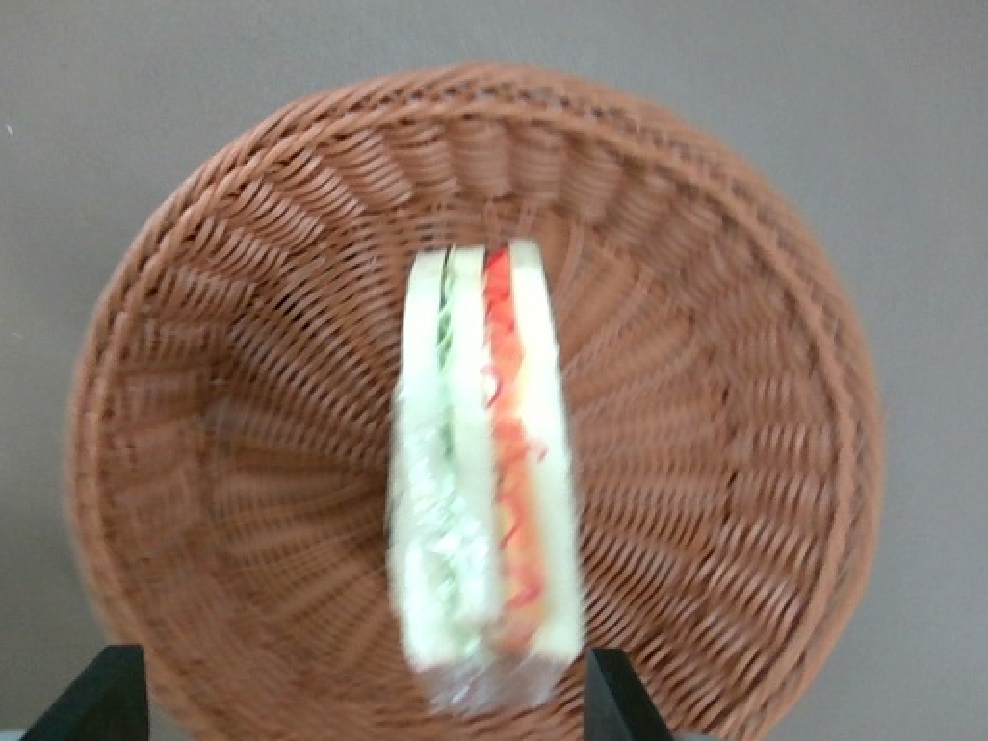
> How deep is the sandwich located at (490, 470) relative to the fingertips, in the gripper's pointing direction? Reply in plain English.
Around 6.2 cm to go.
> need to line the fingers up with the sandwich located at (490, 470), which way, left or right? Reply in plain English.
Right!
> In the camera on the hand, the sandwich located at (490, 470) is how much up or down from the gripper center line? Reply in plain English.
That's 2.8 cm up, gripper frame.
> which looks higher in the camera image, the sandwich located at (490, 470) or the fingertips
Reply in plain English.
In the camera image, the sandwich located at (490, 470) appears higher than the fingertips.
